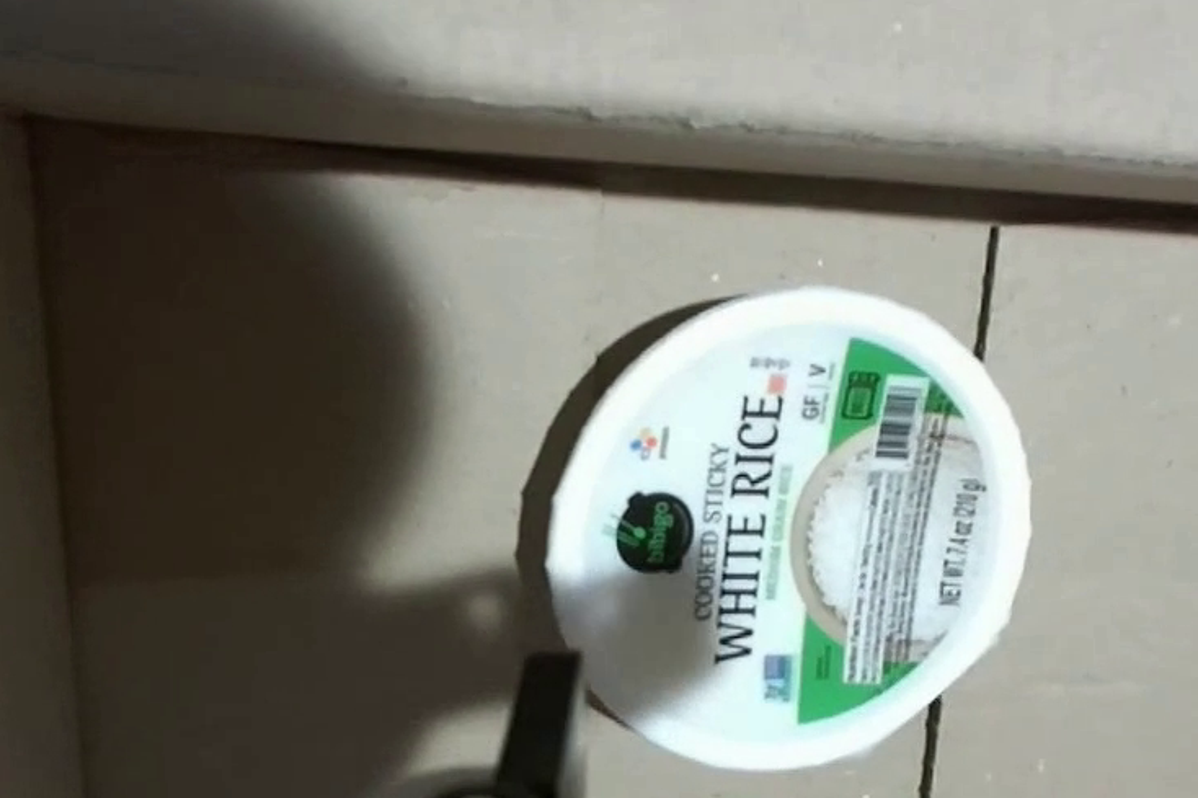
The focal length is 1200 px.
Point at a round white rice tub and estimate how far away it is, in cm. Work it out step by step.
Location: (785, 534)
Edges: (520, 563), (1031, 498)
Size in the image = √((1031 − 520)² + (563 − 498)²) = 515 px
Actual size ≈ 14.6 cm
Distance from the camera = focal length × actual size / size in the image = 1200 × 14.6 / 515 = 34.0 cm
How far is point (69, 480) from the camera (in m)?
0.305
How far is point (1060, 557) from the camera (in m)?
0.379
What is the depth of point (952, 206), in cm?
34.3
